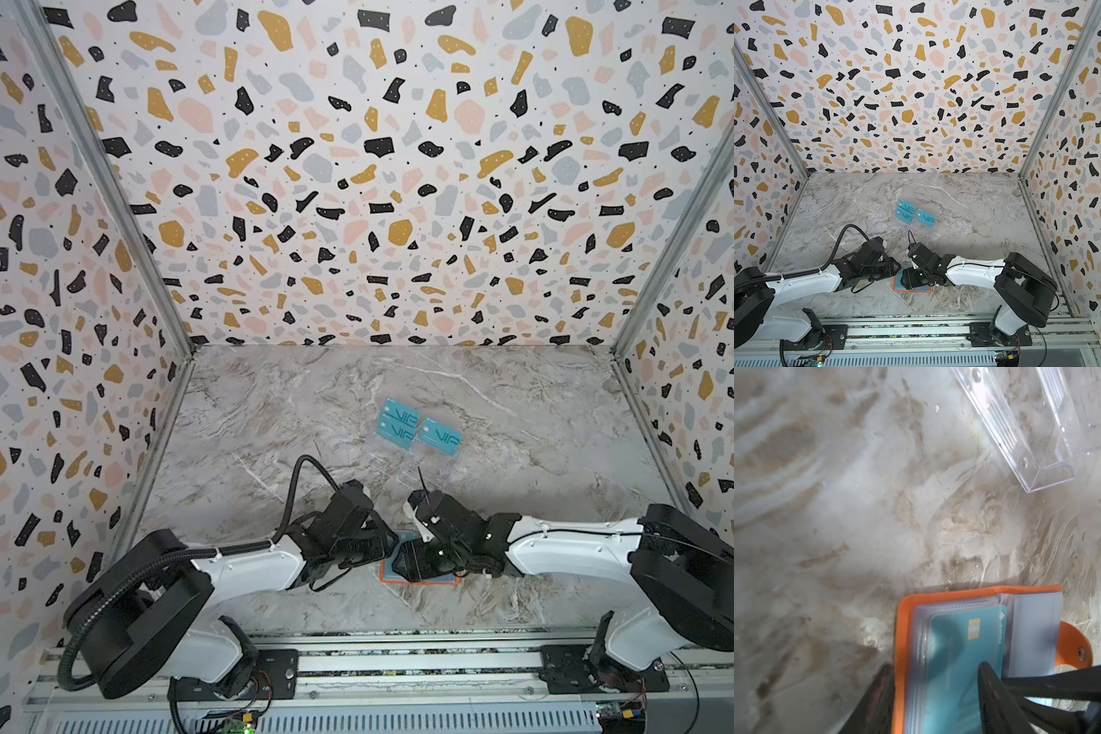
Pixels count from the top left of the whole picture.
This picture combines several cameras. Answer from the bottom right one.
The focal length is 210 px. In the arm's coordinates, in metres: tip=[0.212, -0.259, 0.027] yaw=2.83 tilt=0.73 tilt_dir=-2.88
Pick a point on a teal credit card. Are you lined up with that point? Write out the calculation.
Teal credit card: pixel (960, 653)
Spot straight below the gripper: (924, 671)
Error right in the picture ≈ 0.022 m
Error up in the picture ≈ 0.003 m
Picture right, in the arm's axes = (cos(yaw), sin(yaw)) = (cos(2.83), sin(2.83)) = (-0.952, 0.307)
Picture up, in the arm's axes = (-sin(yaw), cos(yaw)) = (-0.307, -0.952)
Move = error right × picture right + error up × picture up = 0.022 × (-0.952, 0.307) + 0.003 × (-0.307, -0.952) = (-0.022, 0.004) m
Goal = tip + move = (0.212, -0.259) + (-0.022, 0.004) = (0.190, -0.255) m
Length of the move = √((-0.022)² + 0.004²) = 0.022 m
Lined up (within 0.02 m)? 0.022 ≥ 0.02, so no
